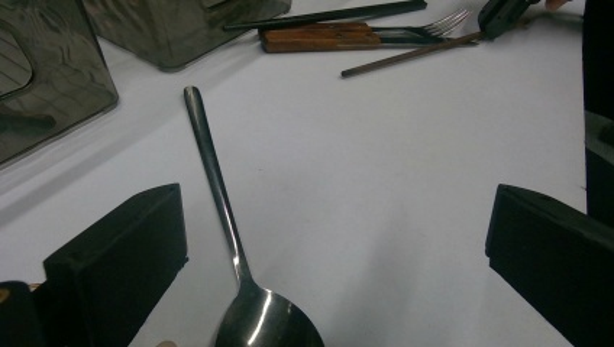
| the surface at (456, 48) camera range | 11in |
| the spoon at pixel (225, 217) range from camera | 6in |
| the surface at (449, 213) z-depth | 7in |
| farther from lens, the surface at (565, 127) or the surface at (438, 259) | The surface at (565, 127) |
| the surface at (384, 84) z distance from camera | 9in |
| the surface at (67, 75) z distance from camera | 6in |
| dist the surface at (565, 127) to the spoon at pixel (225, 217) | 10in |
